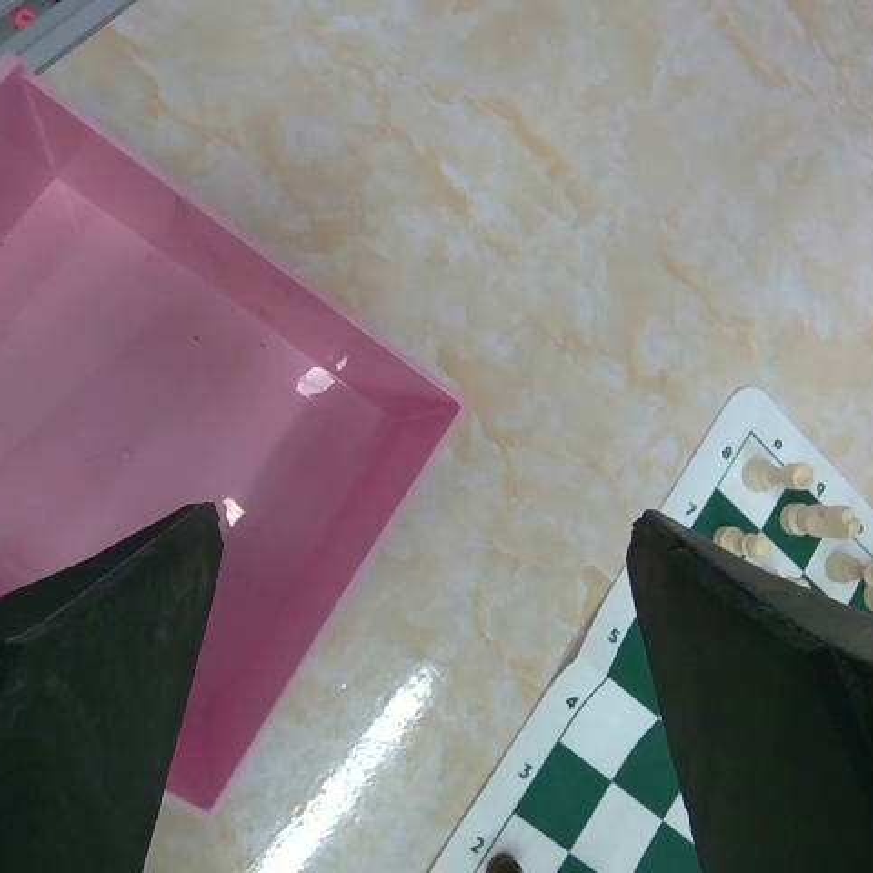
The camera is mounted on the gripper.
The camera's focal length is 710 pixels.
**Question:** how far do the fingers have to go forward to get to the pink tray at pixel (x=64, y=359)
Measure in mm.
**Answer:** I'd say 107 mm.

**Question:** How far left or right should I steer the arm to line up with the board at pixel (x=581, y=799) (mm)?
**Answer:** Estimate: 76 mm right.

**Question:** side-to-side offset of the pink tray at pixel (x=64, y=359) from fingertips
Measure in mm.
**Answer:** 131 mm left, roughly.

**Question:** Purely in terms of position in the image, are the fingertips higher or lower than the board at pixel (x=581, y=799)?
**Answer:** The fingertips are higher in the image.

